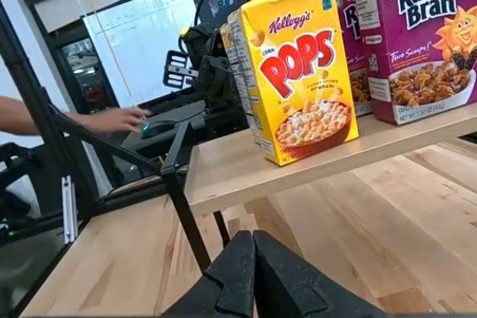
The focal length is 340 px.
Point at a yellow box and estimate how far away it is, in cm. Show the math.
Pixel: (285, 25)
Edges: (247, 86), (346, 63)
Span in the image = √((346 - 247)² + (86 - 63)²) = 102 px
Real span ≈ 7.8 cm
Depth = focal length × real span / span in the image = 340 × 7.8 / 102 = 26.0 cm
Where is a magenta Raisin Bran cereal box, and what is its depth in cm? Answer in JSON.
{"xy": [354, 45], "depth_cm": 31.3}
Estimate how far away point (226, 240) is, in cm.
49.8
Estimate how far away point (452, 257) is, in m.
0.335
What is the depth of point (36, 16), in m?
3.447
